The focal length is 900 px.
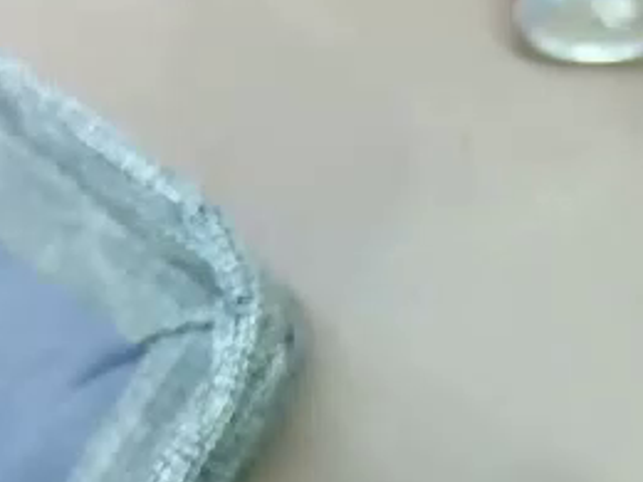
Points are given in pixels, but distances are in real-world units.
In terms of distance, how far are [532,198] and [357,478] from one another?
9.4 centimetres

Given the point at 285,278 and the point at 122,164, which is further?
the point at 285,278

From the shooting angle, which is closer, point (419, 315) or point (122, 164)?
point (122, 164)

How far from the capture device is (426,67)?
10.55 inches

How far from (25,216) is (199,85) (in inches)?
2.51

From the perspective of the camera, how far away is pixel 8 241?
253 millimetres

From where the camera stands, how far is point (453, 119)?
0.264 meters

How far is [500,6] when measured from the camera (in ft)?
0.892

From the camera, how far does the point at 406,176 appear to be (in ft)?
0.854

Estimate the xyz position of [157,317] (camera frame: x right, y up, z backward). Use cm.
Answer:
(-4.5, -2.0, -24.1)

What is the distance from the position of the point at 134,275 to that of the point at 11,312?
4.1 centimetres

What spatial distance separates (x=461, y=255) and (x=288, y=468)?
3.01 inches

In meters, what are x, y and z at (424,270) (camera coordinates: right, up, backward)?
(0.029, -0.008, -0.254)

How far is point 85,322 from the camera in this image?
9.74 inches

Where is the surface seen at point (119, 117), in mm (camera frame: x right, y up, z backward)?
(-61, 38, -269)

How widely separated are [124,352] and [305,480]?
0.199 ft

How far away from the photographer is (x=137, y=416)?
0.239 m

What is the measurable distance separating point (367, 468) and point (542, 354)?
2.30 inches

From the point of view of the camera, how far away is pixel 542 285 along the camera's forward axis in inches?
9.88

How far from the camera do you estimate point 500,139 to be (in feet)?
0.858
